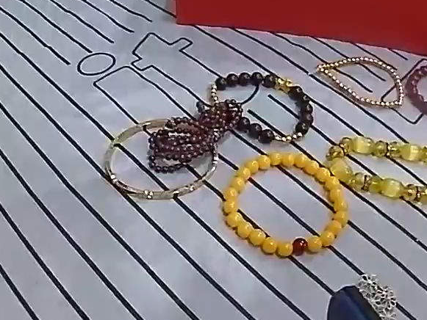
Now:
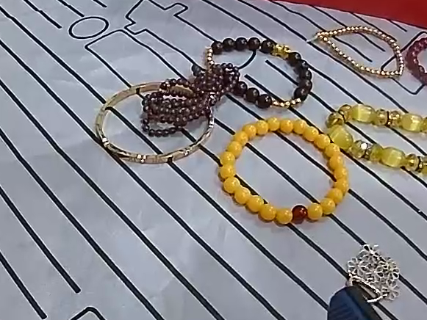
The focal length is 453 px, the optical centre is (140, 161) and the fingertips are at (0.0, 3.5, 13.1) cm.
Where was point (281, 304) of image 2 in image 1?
out of view
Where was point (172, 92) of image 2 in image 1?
[177, 130]
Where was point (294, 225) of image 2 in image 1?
[294, 257]
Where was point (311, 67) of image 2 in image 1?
[313, 100]
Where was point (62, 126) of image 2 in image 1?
[72, 163]
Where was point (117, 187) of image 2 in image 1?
[126, 223]
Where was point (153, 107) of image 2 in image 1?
[159, 144]
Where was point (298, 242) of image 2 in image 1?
[299, 274]
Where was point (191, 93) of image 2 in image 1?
[195, 130]
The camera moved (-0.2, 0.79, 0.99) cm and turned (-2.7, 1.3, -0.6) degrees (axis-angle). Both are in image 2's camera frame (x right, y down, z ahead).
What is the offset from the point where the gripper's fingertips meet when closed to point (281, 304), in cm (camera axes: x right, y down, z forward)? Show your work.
In image 1: out of view, so can't triangulate
Estimated depth ~ 17.6 cm
Right of the camera ~ 5.9 cm
Down from the camera ~ 6.0 cm
From the fingertips = (right, down, depth) - fingertips = (5.9, 6.0, 17.6) - (0.0, 3.5, 13.1) = (5.9, 2.5, 4.5) cm
Would the fingertips close on that exact spot? no
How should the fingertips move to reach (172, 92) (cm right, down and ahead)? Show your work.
In image 1: (177, 130)
Lens distortion: small
Corrected for the turn = (177, 130) rotated by (2.7, -1.3, 0.6) degrees = (167, 109)
Disparity in y = 109 - 92 = 17 px
Pixels from centre = 109 - 161 = -52 px
Depth = (focal length * move down - pixels from centre * move ahead) / disparity = (453 * 0.79 - (-52) * 0.99) / 17 = (357.87 - (-51.48)) / 17 = 409.35 / 17 = 24.1 cm
Right of the camera = (x - centre x) * depth / focal length = (172 - 140) * 24.1 / 453 = 1.7 cm
Down from the camera = (y - centre y) * depth / focal length = (92 - 161) * 24.1 / 453 = -3.7 cm
From the fingertips = (right, down, depth) - fingertips = (1.7, -3.7, 24.1) - (0.0, 3.5, 13.1) = (1.7, -7.2, 11.0) cm
Would the fingertips close on that exact spot? no
